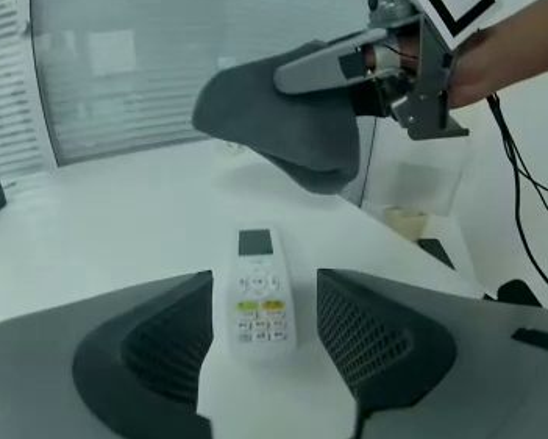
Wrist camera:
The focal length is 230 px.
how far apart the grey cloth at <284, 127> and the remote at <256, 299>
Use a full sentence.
The estimated distance from the remote at <256, 299> to the grey cloth at <284, 127> is 5.8 inches.

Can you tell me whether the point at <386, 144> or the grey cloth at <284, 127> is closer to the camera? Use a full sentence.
Measured from the camera, the closer of the point at <386, 144> and the grey cloth at <284, 127> is the grey cloth at <284, 127>.

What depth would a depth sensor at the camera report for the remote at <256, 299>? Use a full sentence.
The z-distance from the camera to the remote at <256, 299> is 7.1 inches.

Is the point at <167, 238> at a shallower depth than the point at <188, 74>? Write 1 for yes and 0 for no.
1

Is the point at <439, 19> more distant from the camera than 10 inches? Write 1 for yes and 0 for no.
0

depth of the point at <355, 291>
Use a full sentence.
Along the camera's viewing axis, the point at <355, 291> is 3.3 inches out.

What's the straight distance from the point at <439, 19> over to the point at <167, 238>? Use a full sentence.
The distance from the point at <439, 19> to the point at <167, 238> is 13.2 inches.

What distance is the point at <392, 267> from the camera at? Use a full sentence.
Looking through the camera, the point at <392, 267> is about 9.3 inches away.

